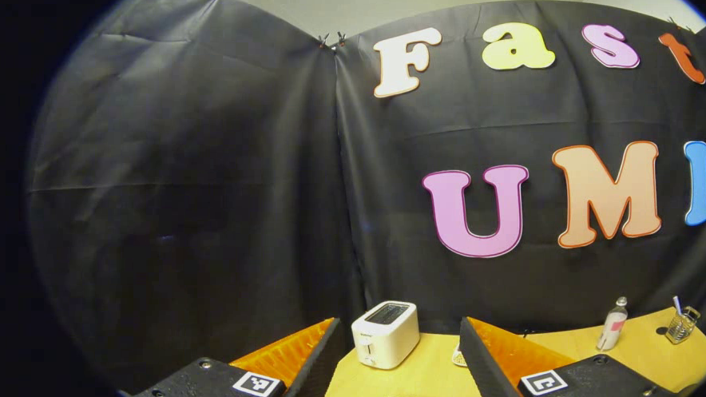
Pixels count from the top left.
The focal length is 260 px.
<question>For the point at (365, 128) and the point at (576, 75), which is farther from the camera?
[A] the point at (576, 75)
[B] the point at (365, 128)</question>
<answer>[B] the point at (365, 128)</answer>
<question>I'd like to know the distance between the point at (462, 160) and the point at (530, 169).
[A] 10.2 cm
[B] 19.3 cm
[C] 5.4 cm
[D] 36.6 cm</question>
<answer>[B] 19.3 cm</answer>
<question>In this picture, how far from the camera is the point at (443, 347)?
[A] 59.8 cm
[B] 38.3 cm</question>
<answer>[A] 59.8 cm</answer>
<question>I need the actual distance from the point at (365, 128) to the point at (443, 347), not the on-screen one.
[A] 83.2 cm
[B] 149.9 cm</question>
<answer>[A] 83.2 cm</answer>
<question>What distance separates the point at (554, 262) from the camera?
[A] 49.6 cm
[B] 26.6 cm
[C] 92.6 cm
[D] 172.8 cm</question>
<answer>[A] 49.6 cm</answer>
